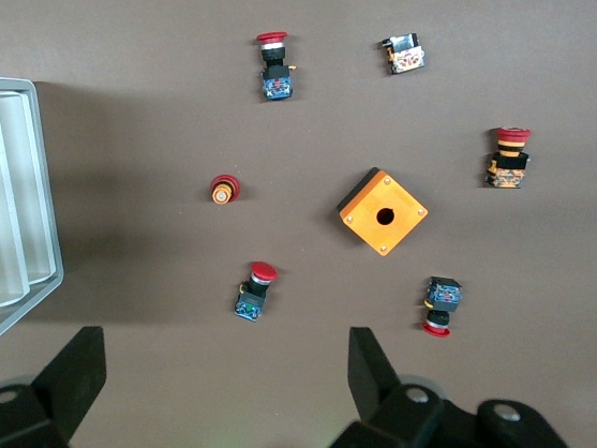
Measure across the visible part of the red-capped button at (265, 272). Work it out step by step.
Actual size ≈ 3.7 cm
Opposite edges: (251, 267), (276, 276)
Size in the image = √((276 − 251)² + (276 − 267)²) = 27 px
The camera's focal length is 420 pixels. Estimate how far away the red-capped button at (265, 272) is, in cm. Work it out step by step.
Depth = focal length × actual size / size in the image = 420 × 3.7 / 27 = 57.6 cm
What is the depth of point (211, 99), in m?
0.538
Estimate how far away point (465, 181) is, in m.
0.552
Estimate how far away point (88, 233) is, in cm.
59.0
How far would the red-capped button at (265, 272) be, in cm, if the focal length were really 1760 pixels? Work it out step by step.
Depth = focal length × actual size / size in the image = 1760 × 3.7 / 27 = 241.2 cm
